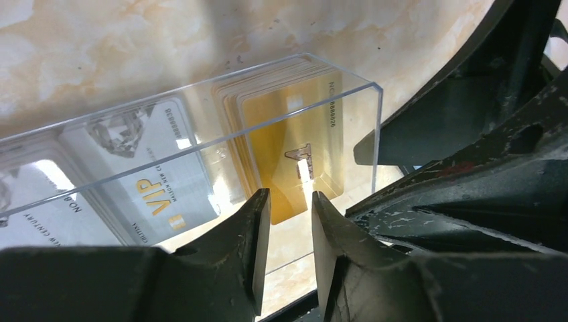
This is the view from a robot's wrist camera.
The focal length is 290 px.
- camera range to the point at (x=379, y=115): 22.0 cm
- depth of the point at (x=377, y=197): 11.8 cm
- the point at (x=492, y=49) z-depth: 11.7 cm
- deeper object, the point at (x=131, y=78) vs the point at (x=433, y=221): the point at (x=131, y=78)
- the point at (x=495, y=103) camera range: 13.0 cm
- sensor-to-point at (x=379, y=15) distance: 17.7 cm
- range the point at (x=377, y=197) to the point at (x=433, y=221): 2.3 cm
